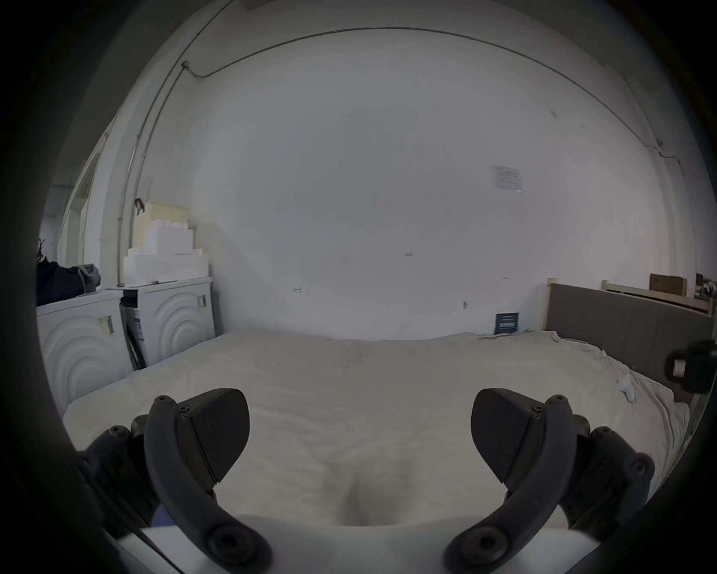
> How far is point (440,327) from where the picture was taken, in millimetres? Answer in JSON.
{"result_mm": 1150}
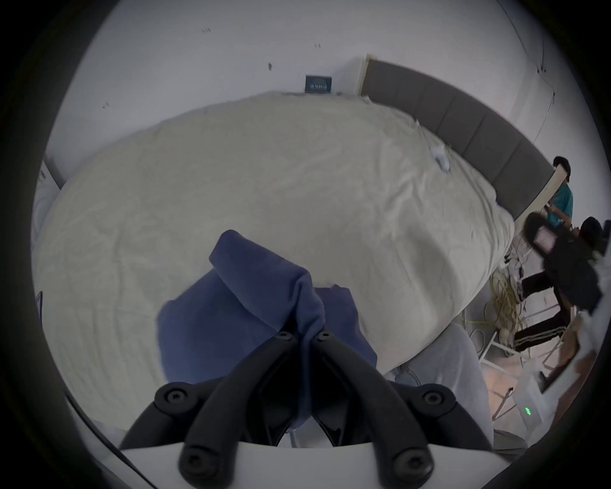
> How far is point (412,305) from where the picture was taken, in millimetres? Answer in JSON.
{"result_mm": 230}
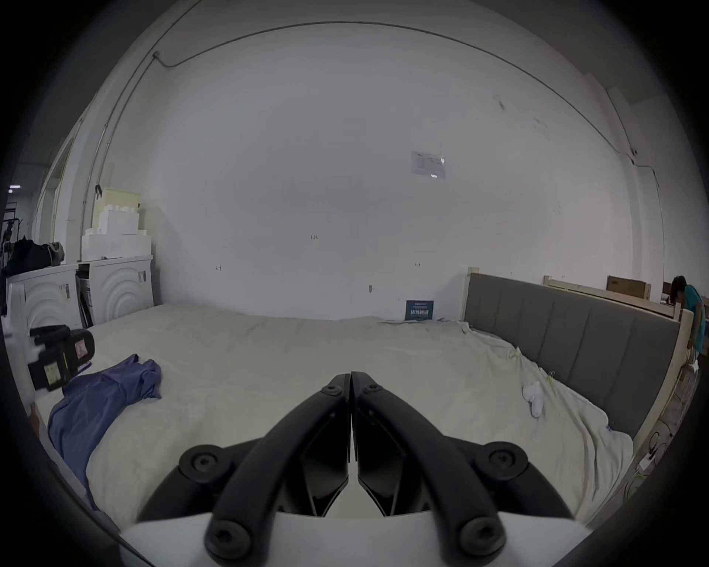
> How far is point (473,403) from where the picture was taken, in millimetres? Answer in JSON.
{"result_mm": 433}
